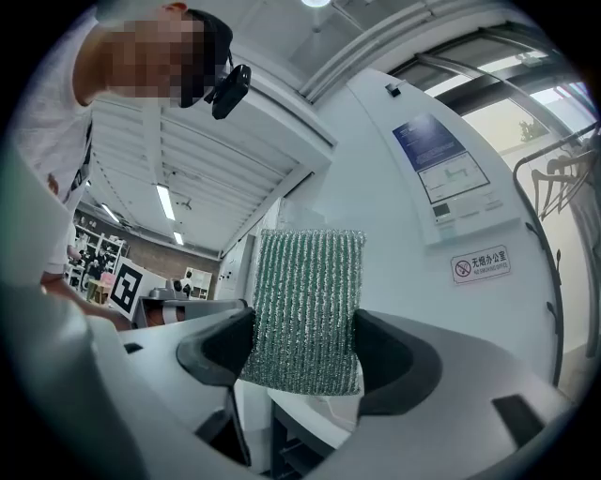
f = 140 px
**What is the distance between the camera and the scrubber near x=304, y=308, in centimetres? No need to be exact. Return JSON.**
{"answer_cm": 8}

**Could you estimate how far pixel x=211, y=210 is from the camera, in centimetres? No need to be exact. Return JSON.**
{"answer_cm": 257}

**Say which is more distant from the camera: pixel x=205, y=286 or pixel x=228, y=219. Return JSON.**
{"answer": "pixel x=205, y=286"}

**Which of pixel x=303, y=226 or pixel x=338, y=123 is the shorter distance from the camera? Return JSON.**
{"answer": "pixel x=303, y=226"}

**Find how much deeper pixel x=237, y=173 is than pixel x=287, y=356 in this image. [centimetres] No need to be exact. Return JSON.**
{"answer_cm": 176}

**Estimate the distance that separates the scrubber near x=304, y=308 and pixel x=228, y=219. [centimetres] No need to be exact. Return JSON.**
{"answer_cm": 329}

